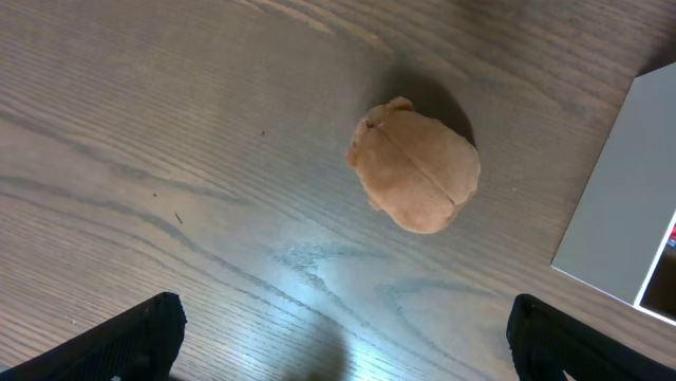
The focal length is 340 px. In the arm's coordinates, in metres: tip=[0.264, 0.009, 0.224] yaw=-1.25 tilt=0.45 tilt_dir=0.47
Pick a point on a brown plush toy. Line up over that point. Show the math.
Brown plush toy: at (414, 160)
Going straight down, the gripper lands at: (357, 223)
Error right in the picture: about 0.043 m
Error up in the picture: about 0.054 m
Picture right, in the arm's axes = (cos(yaw), sin(yaw)) = (cos(-1.25), sin(-1.25)) = (0.315, -0.949)
Picture up, in the arm's axes = (-sin(yaw), cos(yaw)) = (0.949, 0.315)
Move = error right * picture right + error up * picture up = 0.043 * (0.315, -0.949) + 0.054 * (0.949, 0.315) = (0.065, -0.024) m
Target = tip + move = (0.264, 0.009) + (0.065, -0.024) = (0.329, -0.015) m
Distance to move = sqrt(0.065^2 + (-0.024)^2) = 0.069 m
Lined up before moving (within 0.02 m)? 0.069 >= 0.02, so no
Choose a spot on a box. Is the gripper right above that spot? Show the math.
Box: at (616, 254)
Going straight down, the gripper lands at: (357, 223)
Error right in the picture: about 0.186 m
Error up in the picture: about -0.011 m
Picture right, in the arm's axes = (cos(yaw), sin(yaw)) = (cos(-1.25), sin(-1.25)) = (0.315, -0.949)
Picture up, in the arm's axes = (-sin(yaw), cos(yaw)) = (0.949, 0.315)
Move = error right * picture right + error up * picture up = 0.186 * (0.315, -0.949) + (-0.011) * (0.949, 0.315) = (0.048, -0.180) m
Target = tip + move = (0.264, 0.009) + (0.048, -0.180) = (0.312, -0.171) m
Distance to move = sqrt(0.048^2 + (-0.180)^2) = 0.186 m
Lined up (within 0.02 m)? 0.186 >= 0.02, so no
